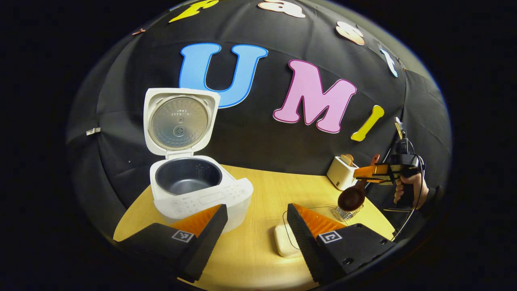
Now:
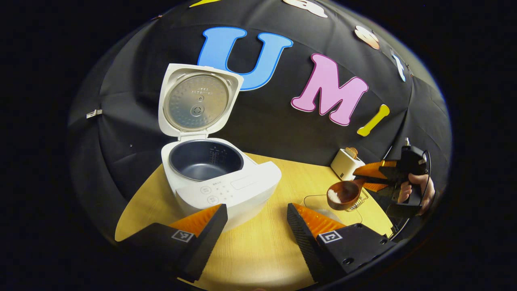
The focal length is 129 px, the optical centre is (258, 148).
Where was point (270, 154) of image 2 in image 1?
[260, 167]
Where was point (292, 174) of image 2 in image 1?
[283, 186]
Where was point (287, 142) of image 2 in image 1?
[275, 154]
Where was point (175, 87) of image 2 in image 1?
[155, 110]
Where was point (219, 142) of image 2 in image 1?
[202, 159]
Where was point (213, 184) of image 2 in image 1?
[183, 200]
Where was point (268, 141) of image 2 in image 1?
[256, 154]
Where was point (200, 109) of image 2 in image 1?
[182, 129]
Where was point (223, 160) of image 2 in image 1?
[208, 175]
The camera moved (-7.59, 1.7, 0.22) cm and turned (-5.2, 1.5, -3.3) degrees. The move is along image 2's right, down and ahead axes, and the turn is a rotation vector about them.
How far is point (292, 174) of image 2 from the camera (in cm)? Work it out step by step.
Match in image 1: (283, 186)
Lens distortion: too large to triangulate
Estimated depth ~ 62.4 cm
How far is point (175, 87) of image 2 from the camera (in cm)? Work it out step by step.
Match in image 1: (155, 110)
Lens distortion: too large to triangulate
Estimated depth ~ 24.4 cm
